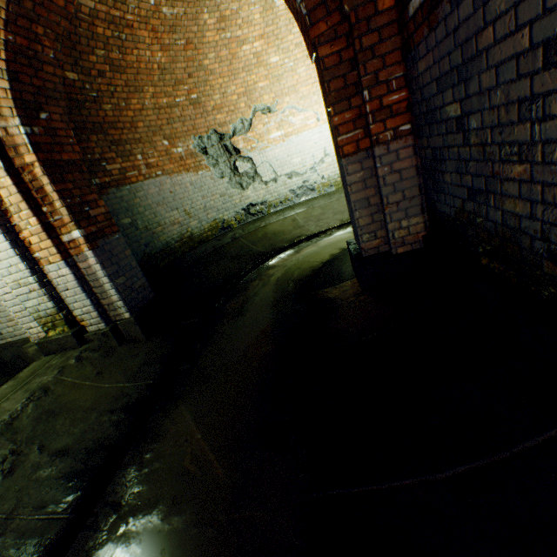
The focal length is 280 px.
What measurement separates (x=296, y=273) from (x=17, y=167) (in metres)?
3.92

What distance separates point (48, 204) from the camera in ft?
10.9

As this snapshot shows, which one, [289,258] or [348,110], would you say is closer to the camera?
[348,110]

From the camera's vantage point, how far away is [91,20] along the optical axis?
3.98 metres

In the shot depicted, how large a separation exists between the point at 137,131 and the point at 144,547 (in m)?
6.12

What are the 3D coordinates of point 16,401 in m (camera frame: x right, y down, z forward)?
(-2.74, 1.29, 2.91)

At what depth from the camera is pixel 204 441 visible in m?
2.28

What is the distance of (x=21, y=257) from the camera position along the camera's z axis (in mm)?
3357

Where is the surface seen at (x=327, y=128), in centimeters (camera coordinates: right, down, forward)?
(126, -385, 714)

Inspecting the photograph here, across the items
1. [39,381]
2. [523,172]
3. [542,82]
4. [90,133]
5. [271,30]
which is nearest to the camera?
[542,82]

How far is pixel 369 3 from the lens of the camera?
2.19 metres

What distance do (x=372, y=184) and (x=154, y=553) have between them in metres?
3.35

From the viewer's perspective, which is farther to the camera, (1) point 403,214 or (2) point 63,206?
(2) point 63,206

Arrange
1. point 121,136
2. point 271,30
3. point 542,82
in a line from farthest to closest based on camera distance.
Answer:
point 271,30
point 121,136
point 542,82

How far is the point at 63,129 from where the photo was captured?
3473 millimetres

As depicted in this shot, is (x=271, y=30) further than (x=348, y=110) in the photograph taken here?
Yes

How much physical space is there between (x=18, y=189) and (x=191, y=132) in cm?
401

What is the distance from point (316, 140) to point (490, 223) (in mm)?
6373

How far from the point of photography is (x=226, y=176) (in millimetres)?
6980

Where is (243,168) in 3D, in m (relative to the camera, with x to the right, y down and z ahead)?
(-0.90, -2.82, 7.13)

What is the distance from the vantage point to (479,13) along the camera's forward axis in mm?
1386

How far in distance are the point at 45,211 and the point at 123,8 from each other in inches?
133

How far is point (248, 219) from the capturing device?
7.49 metres
